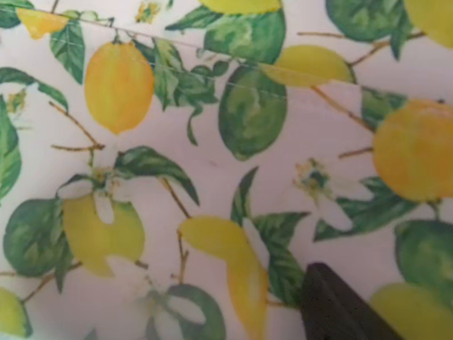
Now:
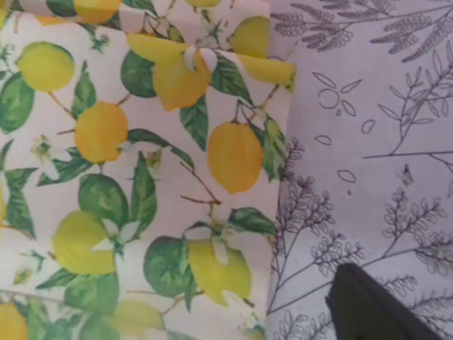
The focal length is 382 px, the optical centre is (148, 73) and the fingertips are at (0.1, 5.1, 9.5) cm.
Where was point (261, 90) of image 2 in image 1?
out of view
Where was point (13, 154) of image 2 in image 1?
out of view
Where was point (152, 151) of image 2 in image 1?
out of view
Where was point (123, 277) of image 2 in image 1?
[293, 16]
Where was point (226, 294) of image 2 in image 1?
out of view
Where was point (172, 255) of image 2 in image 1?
out of view
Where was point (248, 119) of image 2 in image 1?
out of view
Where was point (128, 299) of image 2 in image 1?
[299, 44]
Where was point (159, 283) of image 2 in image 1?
[349, 23]
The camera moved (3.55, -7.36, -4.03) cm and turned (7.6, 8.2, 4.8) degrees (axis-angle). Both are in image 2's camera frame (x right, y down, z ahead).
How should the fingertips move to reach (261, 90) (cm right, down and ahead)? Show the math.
Same point in image 1: out of view, so can't triangulate
Depth by eye ≈ 15.0 cm
Right of the camera = (x − centre x) × depth / focal length = (261 − 148) × 15.0 / 382 = 4.4 cm
Down from the camera = (y − centre y) × depth / focal length = (90 − 73) × 15.0 / 382 = 0.7 cm
From the fingertips = (right, down, depth) − fingertips = (4.4, 0.7, 15.0) − (0.1, 5.1, 9.5) = (4.3, -4.4, 5.5) cm
Between the fingers? no
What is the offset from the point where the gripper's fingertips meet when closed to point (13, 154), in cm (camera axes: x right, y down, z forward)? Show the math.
Same point in image 1: out of view, so can't triangulate
Depth by eye ≈ 16.2 cm
Right of the camera ≈ -5.7 cm
Down from the camera ≈ 3.2 cm
From the fingertips = (right, down, depth) − fingertips = (-5.7, 3.2, 16.2) − (0.1, 5.1, 9.5) = (-5.8, -1.9, 6.7) cm
Between the fingers? no
